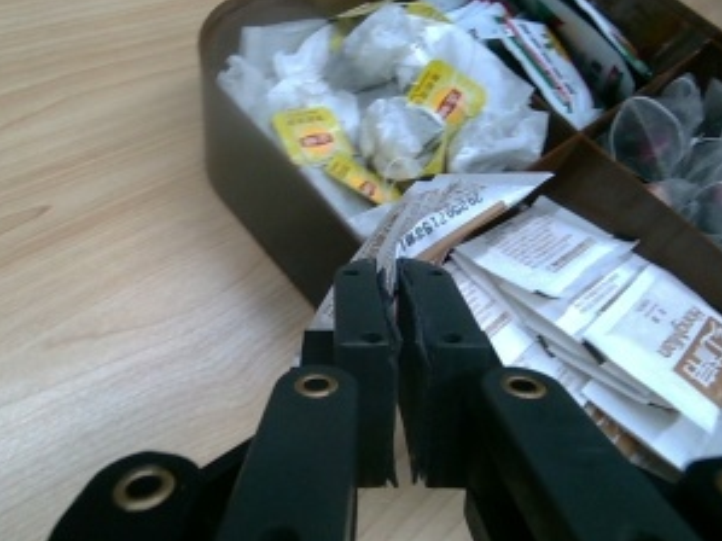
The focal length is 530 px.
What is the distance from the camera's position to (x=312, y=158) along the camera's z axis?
8.26 inches

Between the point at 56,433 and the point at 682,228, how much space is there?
25.0 cm

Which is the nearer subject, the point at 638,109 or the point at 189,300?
the point at 189,300

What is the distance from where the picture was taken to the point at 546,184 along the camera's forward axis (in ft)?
0.829

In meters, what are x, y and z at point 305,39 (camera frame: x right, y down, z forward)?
(-0.026, -0.106, 0.240)

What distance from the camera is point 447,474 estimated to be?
0.258 feet

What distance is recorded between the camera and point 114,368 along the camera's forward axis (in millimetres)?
185

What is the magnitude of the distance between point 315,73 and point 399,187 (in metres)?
0.071

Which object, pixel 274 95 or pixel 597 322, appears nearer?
pixel 597 322

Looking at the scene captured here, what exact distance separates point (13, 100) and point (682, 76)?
34.1 cm

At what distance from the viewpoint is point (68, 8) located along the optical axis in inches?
10.59

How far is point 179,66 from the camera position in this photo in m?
0.267

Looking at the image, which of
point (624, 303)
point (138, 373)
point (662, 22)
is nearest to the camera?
point (138, 373)

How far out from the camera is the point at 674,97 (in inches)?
11.27

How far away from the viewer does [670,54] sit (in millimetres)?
302

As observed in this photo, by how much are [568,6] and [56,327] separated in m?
0.280

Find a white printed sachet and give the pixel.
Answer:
[443,211]

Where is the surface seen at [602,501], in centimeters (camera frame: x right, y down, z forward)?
(2.4, 2.3, 5.2)
